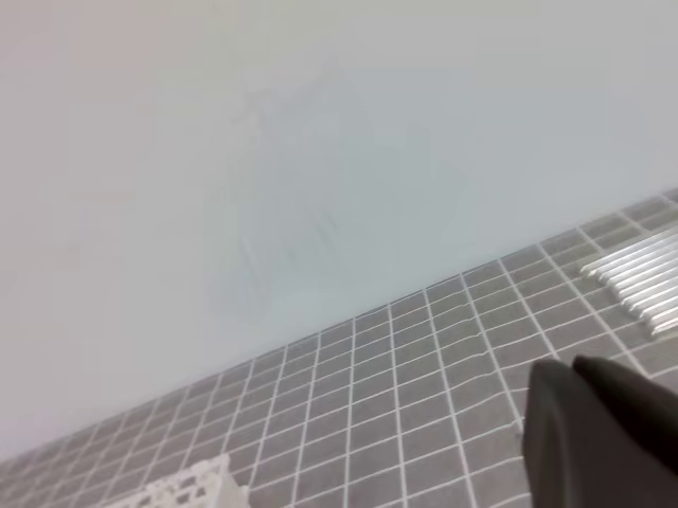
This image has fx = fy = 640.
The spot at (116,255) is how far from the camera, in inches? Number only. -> 30.8
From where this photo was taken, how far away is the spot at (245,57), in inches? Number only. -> 26.6
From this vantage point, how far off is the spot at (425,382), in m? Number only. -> 0.578
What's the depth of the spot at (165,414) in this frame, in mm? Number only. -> 799
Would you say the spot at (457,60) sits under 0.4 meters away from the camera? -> no
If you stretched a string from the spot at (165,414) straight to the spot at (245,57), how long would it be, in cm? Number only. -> 43.4
